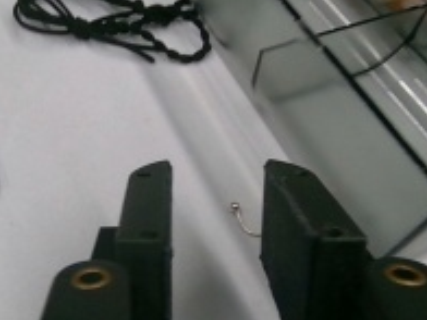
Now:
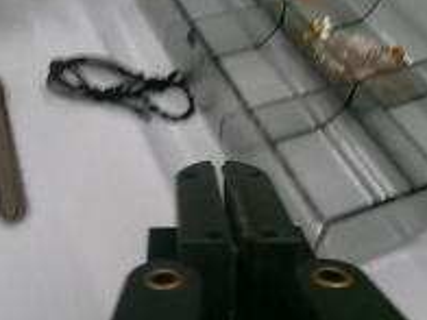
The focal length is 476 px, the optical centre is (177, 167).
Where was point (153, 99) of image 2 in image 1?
[155, 34]
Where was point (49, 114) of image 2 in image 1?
[18, 54]
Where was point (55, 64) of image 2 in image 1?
out of view
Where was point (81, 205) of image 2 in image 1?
[68, 175]
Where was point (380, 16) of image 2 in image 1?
out of view
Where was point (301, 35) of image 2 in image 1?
out of view
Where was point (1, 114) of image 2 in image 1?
out of view
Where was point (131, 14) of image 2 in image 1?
out of view
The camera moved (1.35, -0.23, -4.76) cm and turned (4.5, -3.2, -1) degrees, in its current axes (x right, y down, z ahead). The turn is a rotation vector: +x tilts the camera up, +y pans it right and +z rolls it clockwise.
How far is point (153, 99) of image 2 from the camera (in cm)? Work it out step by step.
Match in image 1: (155, 34)
Lens distortion: small
Without the rotation = (155, 34) rotated by (-4.5, 3.2, 1) degrees = (184, 73)
Parallax in x = 184 − 153 = 31 px
Pixels from centre = 184 − 177 = 7 px
Depth = (focal length × move right − pixels from centre × move ahead) ÷ parallax = (476 × 1.35 − 7 × (-4.76)) ÷ 31 = (642.6 − (-33.32)) ÷ 31 = 675.92 ÷ 31 = 21.8 cm
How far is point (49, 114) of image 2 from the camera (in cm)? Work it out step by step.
Match in image 1: (18, 54)
Lens distortion: small
Without the rotation = (18, 54) rotated by (-4.5, 3.2, 1) degrees = (51, 92)
Parallax in y = 92 − 114 = -22 px
Pixels from centre = 92 − 167 = -75 px
Depth = (focal length × move down − pixels from centre × move ahead) ÷ parallax = (476 × (-0.23) − (-75) × (-4.76)) ÷ (-22) = (-109.48 − 357) ÷ (-22) = -466.48 ÷ (-22) = 21.2 cm
